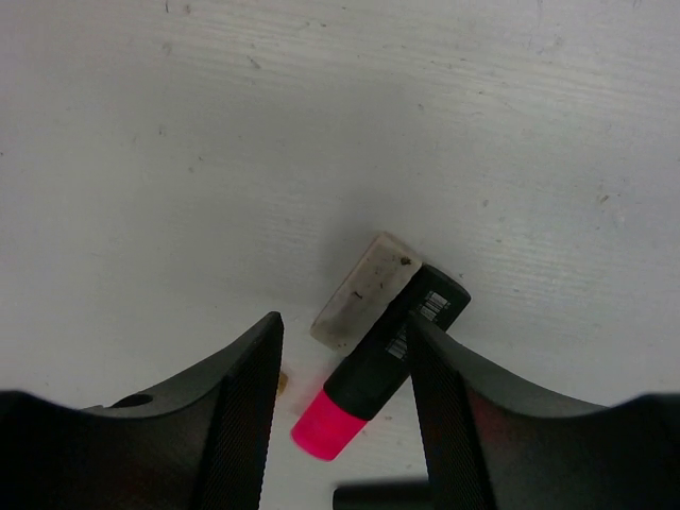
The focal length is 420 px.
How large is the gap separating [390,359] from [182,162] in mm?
118

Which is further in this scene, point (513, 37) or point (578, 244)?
point (578, 244)

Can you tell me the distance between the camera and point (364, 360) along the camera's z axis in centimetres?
17.7

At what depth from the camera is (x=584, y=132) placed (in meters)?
0.149

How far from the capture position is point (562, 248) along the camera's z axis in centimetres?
16.4

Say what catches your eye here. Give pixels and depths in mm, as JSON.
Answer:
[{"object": "dirty white eraser", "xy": [367, 290], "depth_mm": 169}]

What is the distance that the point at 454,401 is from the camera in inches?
3.29

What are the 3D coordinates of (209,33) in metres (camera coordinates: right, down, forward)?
(-0.051, -0.084, 0.152)

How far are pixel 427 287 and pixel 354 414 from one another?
6.7 centimetres

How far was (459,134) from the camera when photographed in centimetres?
15.4

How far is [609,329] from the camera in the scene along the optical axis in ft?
0.568

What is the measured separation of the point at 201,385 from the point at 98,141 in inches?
5.35

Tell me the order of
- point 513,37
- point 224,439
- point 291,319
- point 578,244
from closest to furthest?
1. point 224,439
2. point 513,37
3. point 578,244
4. point 291,319

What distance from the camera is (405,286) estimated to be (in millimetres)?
168

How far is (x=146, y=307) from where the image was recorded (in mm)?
196

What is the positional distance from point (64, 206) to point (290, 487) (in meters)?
0.179

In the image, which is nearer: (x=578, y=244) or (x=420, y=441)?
(x=578, y=244)

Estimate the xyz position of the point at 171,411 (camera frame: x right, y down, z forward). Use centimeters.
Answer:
(-2.8, 2.4, 6.6)
